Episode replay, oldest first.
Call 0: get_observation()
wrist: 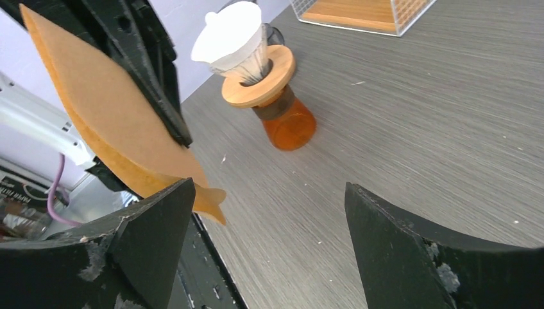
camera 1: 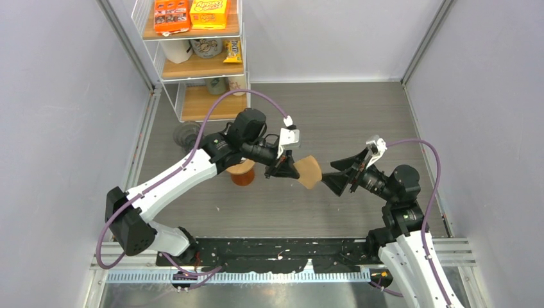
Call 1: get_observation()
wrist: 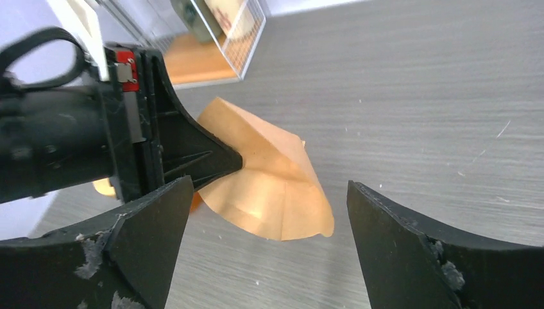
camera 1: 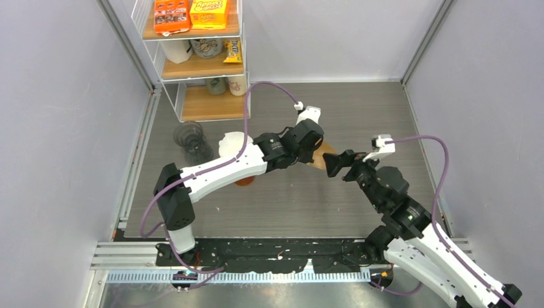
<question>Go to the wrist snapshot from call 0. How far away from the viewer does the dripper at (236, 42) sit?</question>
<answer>33.4 cm.</answer>
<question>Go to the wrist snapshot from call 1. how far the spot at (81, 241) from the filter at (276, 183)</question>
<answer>Just about 17.0 cm.</answer>
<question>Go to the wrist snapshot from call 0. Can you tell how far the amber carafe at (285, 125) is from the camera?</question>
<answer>It's roughly 45.2 cm from the lens.</answer>
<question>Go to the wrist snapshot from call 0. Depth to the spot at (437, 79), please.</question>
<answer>Depth: 42.5 cm.</answer>
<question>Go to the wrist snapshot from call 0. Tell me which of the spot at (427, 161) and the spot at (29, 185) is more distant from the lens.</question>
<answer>The spot at (29, 185) is deeper.</answer>
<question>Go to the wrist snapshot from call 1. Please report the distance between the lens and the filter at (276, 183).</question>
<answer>Its depth is about 23.0 cm.</answer>
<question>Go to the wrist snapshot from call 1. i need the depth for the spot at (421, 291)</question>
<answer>It's about 7.6 cm away.</answer>
